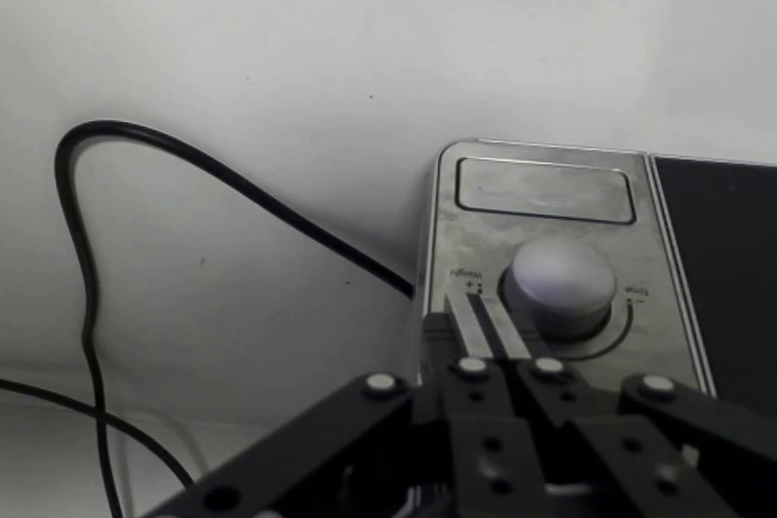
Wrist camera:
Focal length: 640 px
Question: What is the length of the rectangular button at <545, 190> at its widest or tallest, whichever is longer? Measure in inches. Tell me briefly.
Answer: The longest measurement of the rectangular button at <545, 190> is around 2.4 inches.

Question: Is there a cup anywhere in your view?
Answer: No, there's no cup.

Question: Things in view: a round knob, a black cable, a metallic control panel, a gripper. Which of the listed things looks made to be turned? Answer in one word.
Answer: Knob

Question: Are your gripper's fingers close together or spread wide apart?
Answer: Close together

